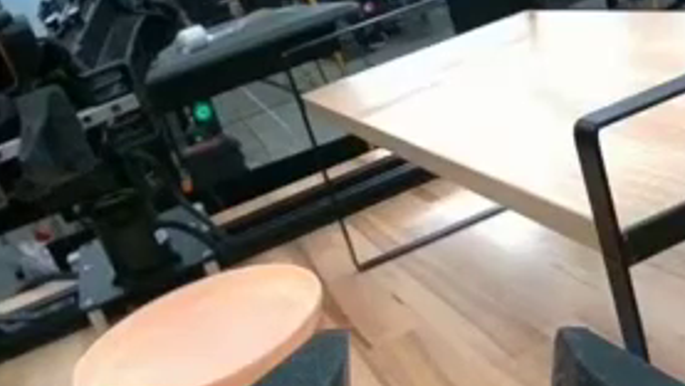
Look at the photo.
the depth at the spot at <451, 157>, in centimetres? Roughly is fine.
34 centimetres.
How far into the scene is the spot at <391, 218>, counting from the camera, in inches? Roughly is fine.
28 inches.
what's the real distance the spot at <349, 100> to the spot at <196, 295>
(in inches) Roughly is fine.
9 inches.
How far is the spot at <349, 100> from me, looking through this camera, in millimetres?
527 millimetres.
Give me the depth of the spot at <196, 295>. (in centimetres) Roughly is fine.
67 centimetres.
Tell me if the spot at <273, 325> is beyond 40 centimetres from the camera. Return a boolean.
True
